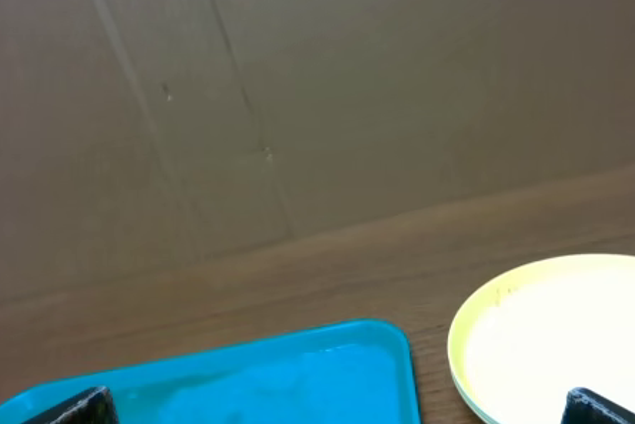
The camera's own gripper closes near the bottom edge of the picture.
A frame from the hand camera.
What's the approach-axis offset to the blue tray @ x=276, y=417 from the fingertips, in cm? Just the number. 19.0
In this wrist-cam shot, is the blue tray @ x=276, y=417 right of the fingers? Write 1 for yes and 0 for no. 0
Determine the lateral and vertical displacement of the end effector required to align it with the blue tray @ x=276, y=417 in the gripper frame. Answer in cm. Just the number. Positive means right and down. -4.7, 19.4
